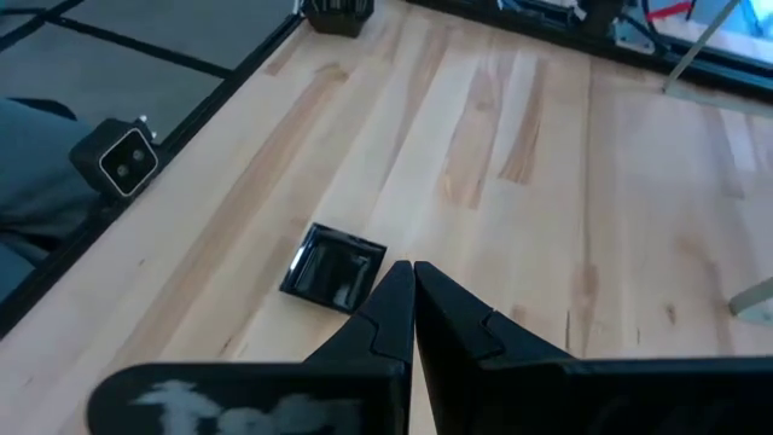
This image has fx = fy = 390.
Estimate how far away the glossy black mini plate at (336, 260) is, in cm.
31.0
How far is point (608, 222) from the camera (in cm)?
36.4
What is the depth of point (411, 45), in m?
0.500
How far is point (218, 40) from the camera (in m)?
1.864
